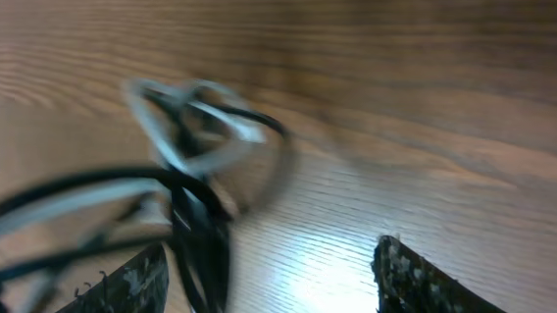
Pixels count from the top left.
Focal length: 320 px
Kindly provide the distance between the spot at [513, 143] and the spot at [179, 83]. Report lengths in cm.
~24.8 centimeters
How much more depth does the spot at [215, 106] have than the spot at [512, 233]? Report lengths in cm.
~8.4 centimeters
Taking 32 centimeters as the threshold, is the spot at [513, 143] beyond it from the camera?
No
